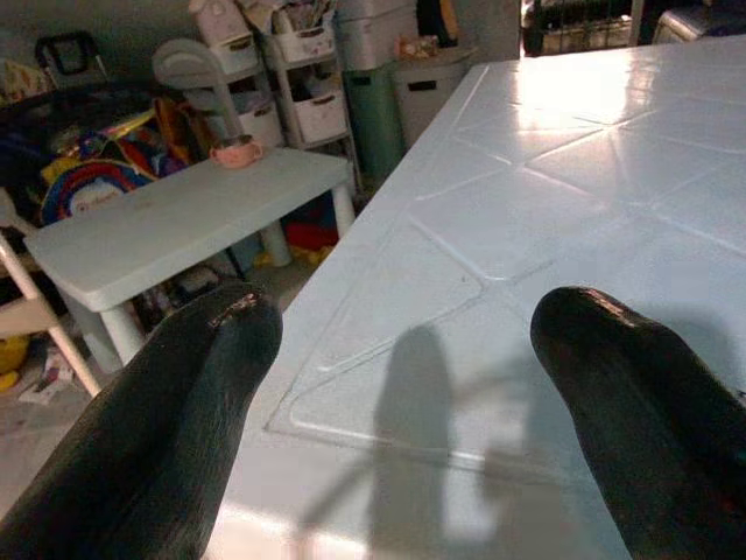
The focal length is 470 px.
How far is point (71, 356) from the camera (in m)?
1.055
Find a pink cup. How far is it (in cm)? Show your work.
Position in the image: (239, 152)
Opposite edges: (212, 159), (262, 146)
Size in the image = √((262 - 212)² + (159 - 146)²) = 52 px
Physical size ≈ 12.9 cm
Depth = focal length · physical size / size in the image = 470 · 12.9 / 52 = 116.6 cm
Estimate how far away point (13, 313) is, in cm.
100.5
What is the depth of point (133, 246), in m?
0.941
